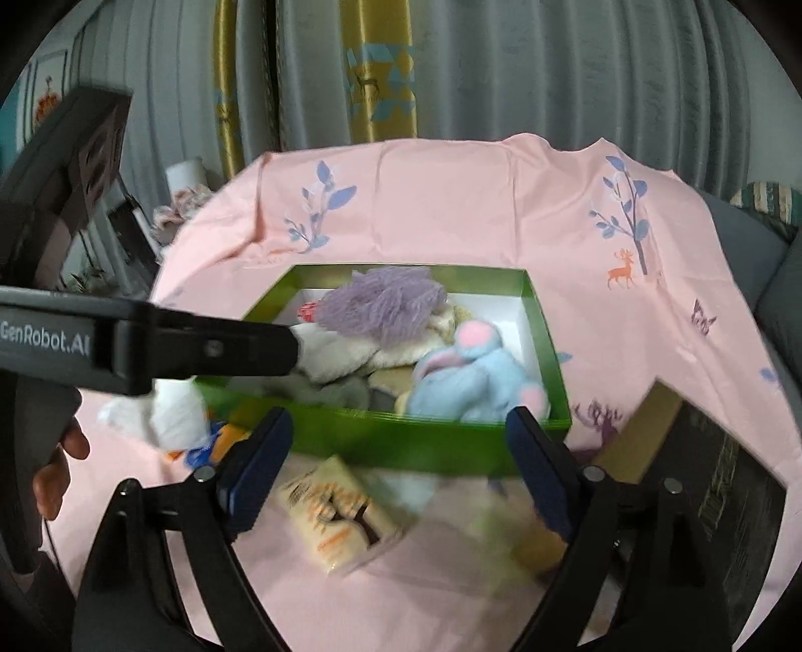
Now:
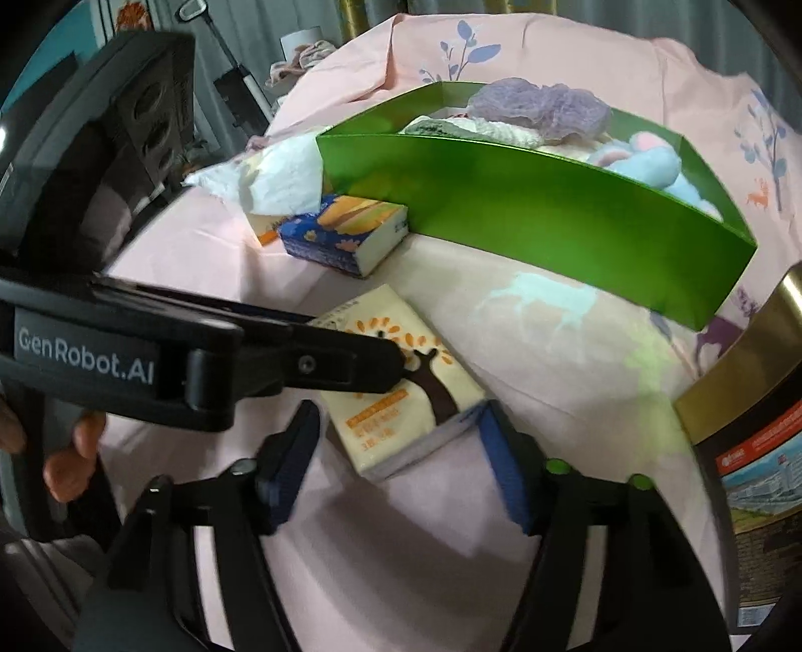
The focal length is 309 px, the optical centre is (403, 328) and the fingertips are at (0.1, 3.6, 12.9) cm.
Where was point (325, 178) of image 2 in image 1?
[207, 408]
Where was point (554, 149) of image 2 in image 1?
[387, 355]
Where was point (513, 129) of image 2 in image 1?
[349, 343]
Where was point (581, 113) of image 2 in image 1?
[410, 311]
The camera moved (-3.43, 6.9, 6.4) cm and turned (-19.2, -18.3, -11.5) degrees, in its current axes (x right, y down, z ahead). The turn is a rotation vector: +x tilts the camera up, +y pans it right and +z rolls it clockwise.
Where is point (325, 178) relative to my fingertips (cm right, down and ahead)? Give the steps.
Same point in image 1: (207, 408)
Lens distortion: too large to triangulate
Estimated depth ~ 20.3 cm
Right of the camera ~ -5.7 cm
Down from the camera ~ -11.0 cm
Offset = (right, down, depth) - fingertips = (-5.7, -11.0, 20.3) - (0.1, 3.6, 12.9) = (-5.8, -14.6, 7.4) cm
Is that point where the fingertips would close? no
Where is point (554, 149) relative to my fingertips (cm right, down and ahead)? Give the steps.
Same point in image 1: (387, 355)
Lens distortion: too large to triangulate
Estimated depth ~ 16.7 cm
Right of the camera ~ 10.4 cm
Down from the camera ~ -12.3 cm
Offset = (right, down, depth) - fingertips = (10.4, -12.3, 16.7) - (0.1, 3.6, 12.9) = (10.3, -15.9, 3.8) cm
Is that point where the fingertips would close? no
